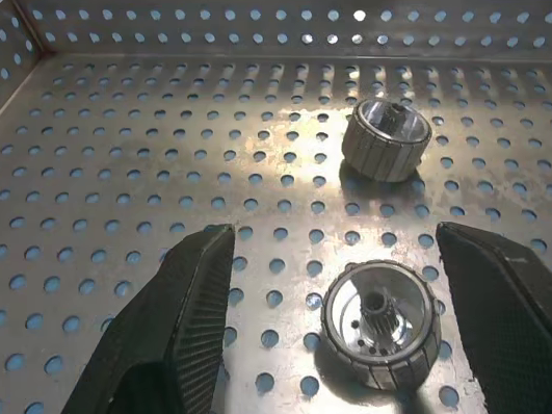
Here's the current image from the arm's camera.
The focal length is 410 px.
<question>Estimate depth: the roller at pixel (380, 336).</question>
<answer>12.1 centimetres.</answer>
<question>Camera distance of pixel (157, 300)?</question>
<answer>7.1 centimetres.</answer>
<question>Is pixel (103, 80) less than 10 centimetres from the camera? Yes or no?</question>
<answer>No.</answer>
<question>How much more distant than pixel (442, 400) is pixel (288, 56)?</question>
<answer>11.3 centimetres.</answer>
